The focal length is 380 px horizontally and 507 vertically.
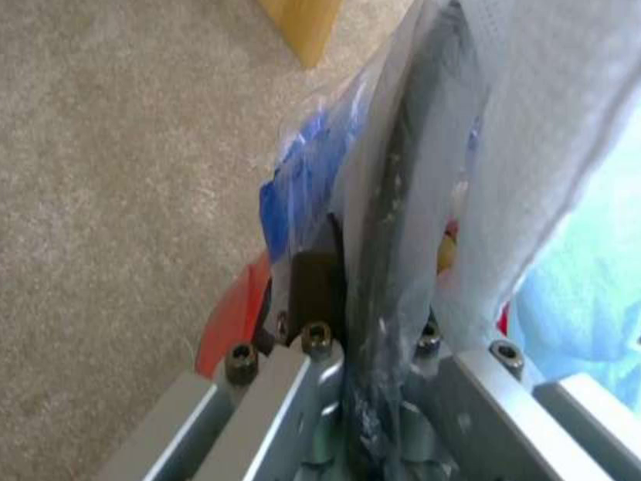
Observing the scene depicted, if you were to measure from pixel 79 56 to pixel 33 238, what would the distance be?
20.3cm

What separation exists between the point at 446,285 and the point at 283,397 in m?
0.057

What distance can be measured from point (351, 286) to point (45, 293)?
371 millimetres

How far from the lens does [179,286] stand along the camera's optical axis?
409mm

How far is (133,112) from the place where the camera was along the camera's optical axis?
471 millimetres

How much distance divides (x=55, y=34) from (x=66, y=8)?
0.133ft

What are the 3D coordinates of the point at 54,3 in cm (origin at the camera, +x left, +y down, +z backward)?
(34.8, -23.2, -48.3)

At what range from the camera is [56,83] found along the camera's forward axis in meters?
0.440

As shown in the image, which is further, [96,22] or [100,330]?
[96,22]

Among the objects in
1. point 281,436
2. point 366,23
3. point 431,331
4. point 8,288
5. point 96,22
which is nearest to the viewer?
point 281,436

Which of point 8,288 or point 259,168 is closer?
point 8,288

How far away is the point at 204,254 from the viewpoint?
0.437 m

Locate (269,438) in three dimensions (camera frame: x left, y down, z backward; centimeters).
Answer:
(0.9, 2.6, -6.7)

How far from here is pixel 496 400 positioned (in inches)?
2.85

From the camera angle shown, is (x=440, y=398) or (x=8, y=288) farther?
(x=8, y=288)

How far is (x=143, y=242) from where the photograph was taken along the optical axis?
0.411 metres

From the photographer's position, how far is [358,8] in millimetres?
811

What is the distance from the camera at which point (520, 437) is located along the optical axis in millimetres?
66

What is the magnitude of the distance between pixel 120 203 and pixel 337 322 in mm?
395

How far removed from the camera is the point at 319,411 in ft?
0.295

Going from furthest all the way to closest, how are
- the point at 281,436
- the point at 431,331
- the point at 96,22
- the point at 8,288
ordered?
1. the point at 96,22
2. the point at 8,288
3. the point at 431,331
4. the point at 281,436

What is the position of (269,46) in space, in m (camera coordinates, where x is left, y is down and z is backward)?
(0.087, -0.244, -0.634)

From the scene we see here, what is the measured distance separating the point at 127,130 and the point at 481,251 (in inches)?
18.42
